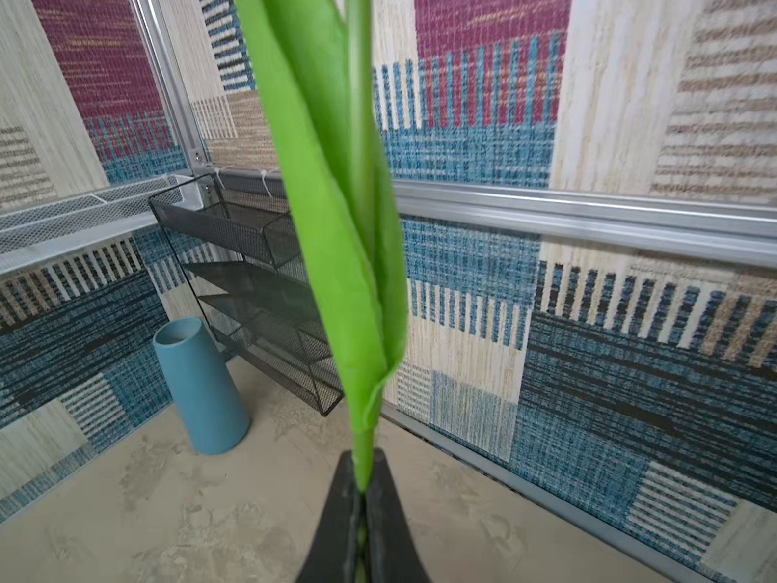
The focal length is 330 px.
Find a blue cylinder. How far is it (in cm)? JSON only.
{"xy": [210, 407], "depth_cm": 52.3}
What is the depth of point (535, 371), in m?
0.416
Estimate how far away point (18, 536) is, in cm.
49.1
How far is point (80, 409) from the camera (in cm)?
62.1
